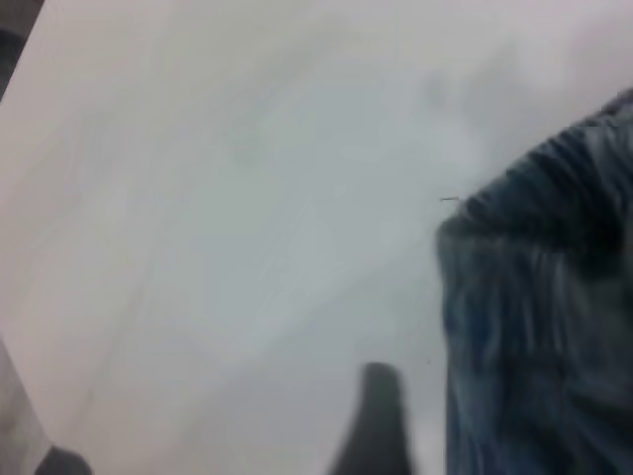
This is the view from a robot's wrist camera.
distance camera the spot at (93, 83)
=> 527 mm
How far into the scene is the spot at (323, 445), counting from the camera?
=> 274 mm
Depth reading at the spot at (262, 427)?
=> 303 mm
Find out if the spot at (129, 220) is farther than 300 mm from the camera
=> Yes
